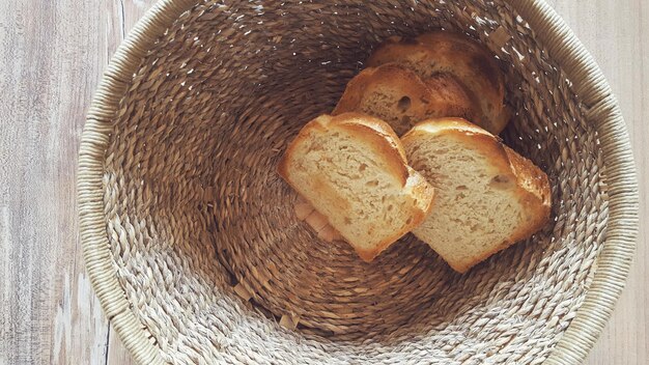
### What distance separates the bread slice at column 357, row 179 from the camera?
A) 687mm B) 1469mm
A

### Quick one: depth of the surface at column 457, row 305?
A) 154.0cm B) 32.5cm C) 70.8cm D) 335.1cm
C

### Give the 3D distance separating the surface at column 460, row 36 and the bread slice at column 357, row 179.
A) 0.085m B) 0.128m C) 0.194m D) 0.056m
B

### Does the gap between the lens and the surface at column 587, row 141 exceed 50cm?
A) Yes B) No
A

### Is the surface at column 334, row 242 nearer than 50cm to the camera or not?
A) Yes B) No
B

